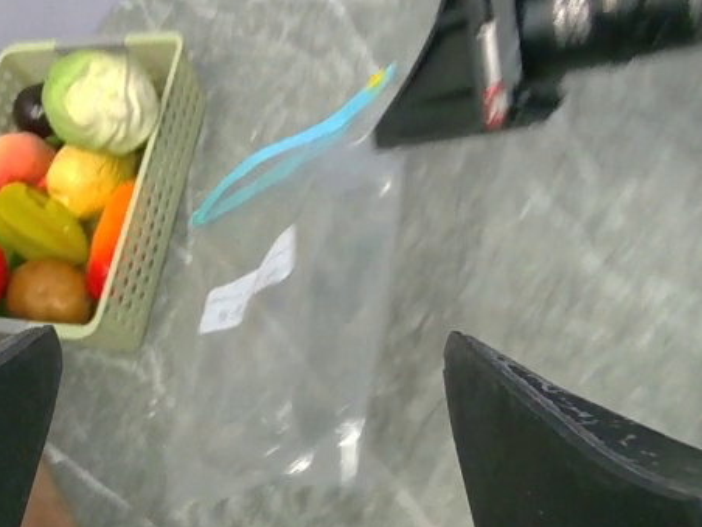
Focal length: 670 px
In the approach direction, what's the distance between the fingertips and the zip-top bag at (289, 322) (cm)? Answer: approximately 23.1 cm
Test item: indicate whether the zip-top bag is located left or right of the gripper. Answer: right
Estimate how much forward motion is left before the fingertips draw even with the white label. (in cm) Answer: approximately 27.1 cm
